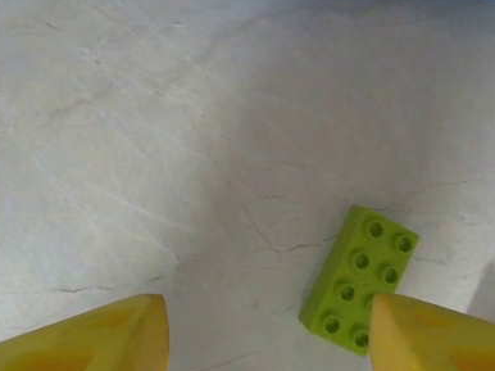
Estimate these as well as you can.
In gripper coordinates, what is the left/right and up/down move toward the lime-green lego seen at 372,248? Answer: right by 51 millimeters; down by 82 millimeters
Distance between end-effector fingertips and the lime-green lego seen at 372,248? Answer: 155 millimeters
